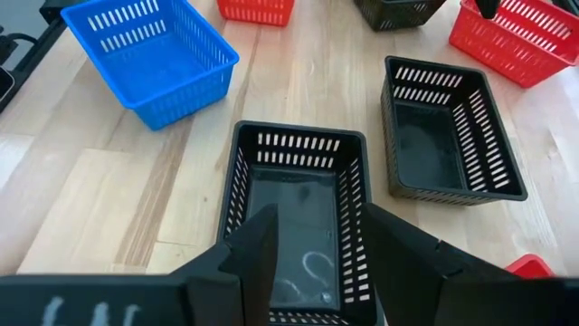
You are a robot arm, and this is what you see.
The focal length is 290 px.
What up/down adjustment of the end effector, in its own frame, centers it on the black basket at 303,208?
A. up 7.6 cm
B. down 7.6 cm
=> B. down 7.6 cm
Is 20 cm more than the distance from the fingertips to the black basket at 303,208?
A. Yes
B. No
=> A. Yes
